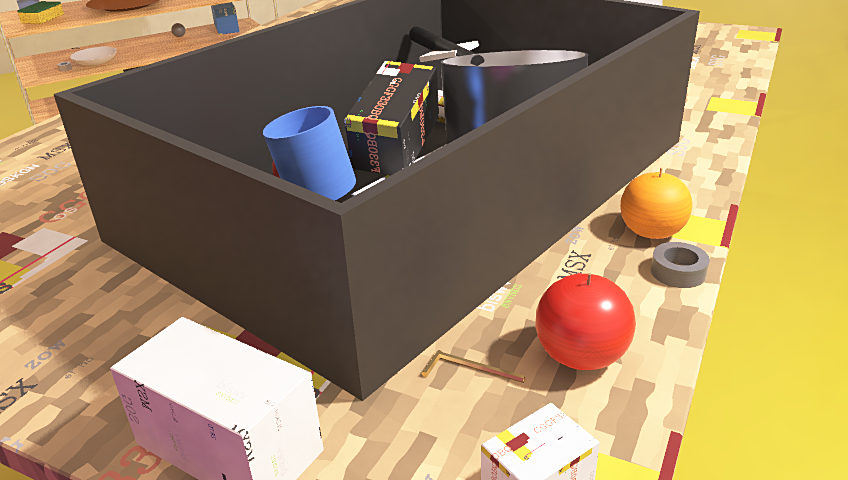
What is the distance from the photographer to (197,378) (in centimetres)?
48.8

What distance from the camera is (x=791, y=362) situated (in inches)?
58.53

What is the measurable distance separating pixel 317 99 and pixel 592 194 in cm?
39.2

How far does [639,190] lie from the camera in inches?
28.59

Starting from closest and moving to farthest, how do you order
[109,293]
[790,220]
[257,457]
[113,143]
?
1. [257,457]
2. [113,143]
3. [109,293]
4. [790,220]

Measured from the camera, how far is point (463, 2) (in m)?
1.06

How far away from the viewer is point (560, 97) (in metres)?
0.66

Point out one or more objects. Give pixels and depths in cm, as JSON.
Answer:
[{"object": "tile", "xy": [447, 53], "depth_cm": 94.1}, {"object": "hex key", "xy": [472, 365], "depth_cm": 59.6}]

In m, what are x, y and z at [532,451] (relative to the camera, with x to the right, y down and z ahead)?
(0.068, 0.133, 0.456)

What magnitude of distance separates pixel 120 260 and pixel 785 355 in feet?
4.35

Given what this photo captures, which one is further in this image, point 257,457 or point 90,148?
point 90,148

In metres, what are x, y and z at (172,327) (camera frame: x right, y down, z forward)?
(-0.187, 0.065, 0.536)

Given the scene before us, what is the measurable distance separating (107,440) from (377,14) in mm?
668

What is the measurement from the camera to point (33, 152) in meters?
1.01

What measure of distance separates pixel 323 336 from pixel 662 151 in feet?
1.81

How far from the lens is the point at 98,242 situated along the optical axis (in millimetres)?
793

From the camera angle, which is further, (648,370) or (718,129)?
(718,129)

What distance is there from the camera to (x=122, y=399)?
0.52 m
